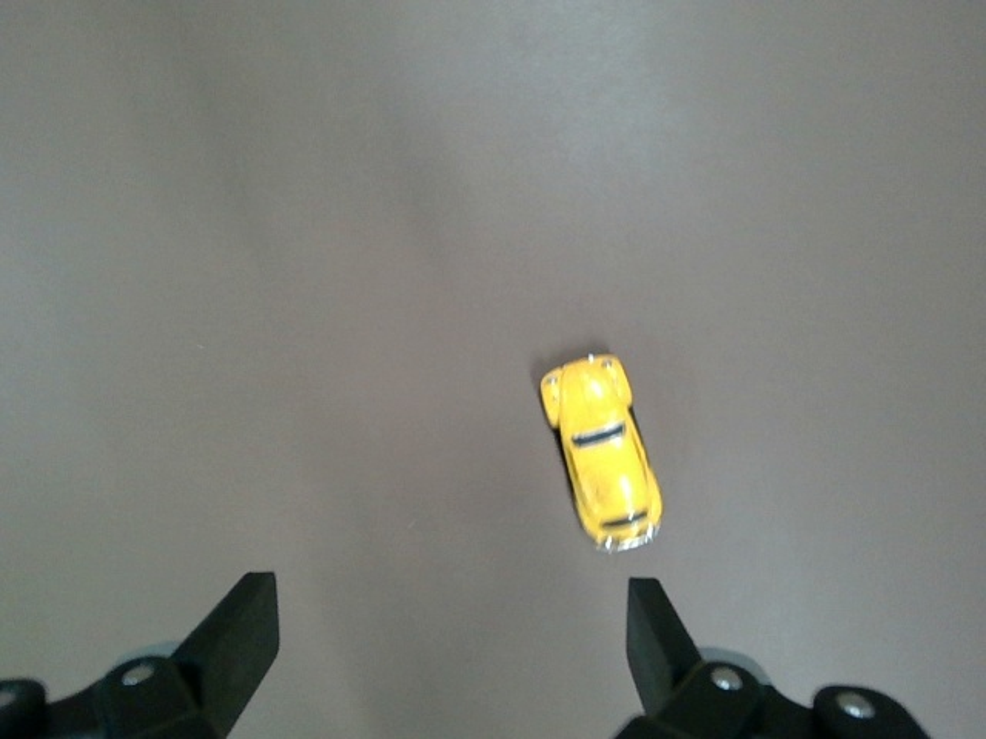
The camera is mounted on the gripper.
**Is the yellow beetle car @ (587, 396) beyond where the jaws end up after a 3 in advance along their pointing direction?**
Yes

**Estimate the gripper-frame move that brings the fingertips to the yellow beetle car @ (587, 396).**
It's 2.3 in to the right, 1.2 in up and 5.9 in forward in the gripper's frame.

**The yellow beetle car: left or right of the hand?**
Hmm, right.

